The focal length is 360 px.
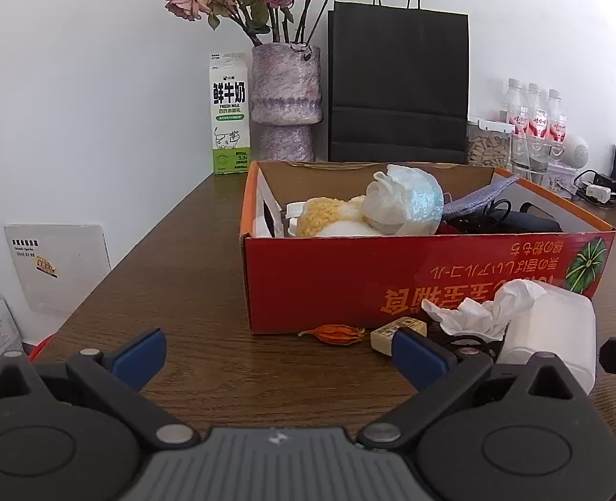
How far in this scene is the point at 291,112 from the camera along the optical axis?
0.579m

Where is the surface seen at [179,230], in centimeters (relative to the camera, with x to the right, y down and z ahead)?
(-15.0, -2.3, 39.7)

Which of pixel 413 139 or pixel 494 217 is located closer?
pixel 494 217

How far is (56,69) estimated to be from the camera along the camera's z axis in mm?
633

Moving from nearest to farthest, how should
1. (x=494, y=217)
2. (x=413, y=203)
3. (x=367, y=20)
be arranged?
(x=413, y=203) < (x=494, y=217) < (x=367, y=20)

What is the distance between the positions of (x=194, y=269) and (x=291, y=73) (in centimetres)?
40.5

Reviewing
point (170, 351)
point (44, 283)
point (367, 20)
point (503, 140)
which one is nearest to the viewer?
point (170, 351)

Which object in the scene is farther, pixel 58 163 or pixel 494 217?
pixel 58 163

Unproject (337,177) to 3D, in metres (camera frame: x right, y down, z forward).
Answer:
(0.036, -0.086, 0.417)

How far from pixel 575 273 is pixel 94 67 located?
943mm

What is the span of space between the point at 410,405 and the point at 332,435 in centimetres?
2.1

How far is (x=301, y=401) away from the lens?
18.3 cm

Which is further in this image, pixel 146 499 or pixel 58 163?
pixel 58 163

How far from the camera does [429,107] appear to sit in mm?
575

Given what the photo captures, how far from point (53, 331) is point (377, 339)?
1.240m

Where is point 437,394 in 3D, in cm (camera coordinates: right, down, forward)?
(3.1, 3.3, 7.4)

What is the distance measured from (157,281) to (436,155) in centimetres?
52.6

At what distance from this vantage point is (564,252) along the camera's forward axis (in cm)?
22.9

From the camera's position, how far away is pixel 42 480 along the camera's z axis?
0.117 ft

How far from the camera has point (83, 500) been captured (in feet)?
0.115

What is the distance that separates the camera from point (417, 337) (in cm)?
12.3

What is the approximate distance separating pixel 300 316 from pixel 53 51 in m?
0.912

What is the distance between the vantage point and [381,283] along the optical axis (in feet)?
0.716
